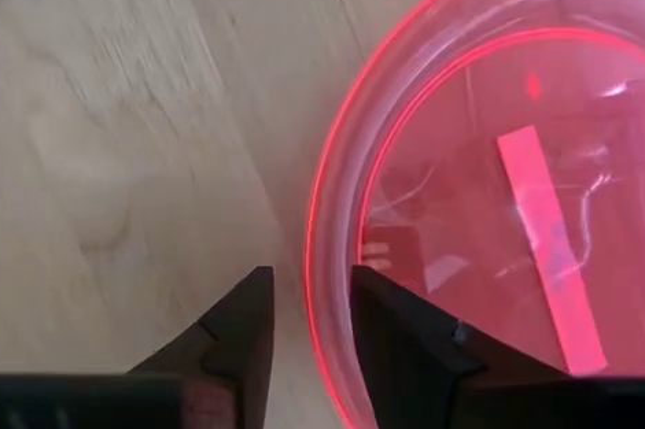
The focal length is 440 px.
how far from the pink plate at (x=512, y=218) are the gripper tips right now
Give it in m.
0.061 m
